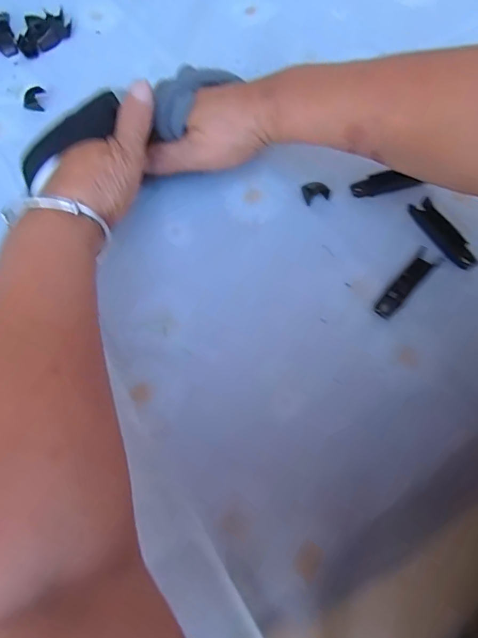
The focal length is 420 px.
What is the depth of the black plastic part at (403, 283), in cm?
30.0
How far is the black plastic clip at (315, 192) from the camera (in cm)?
33.6
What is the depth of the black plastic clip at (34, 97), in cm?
39.8
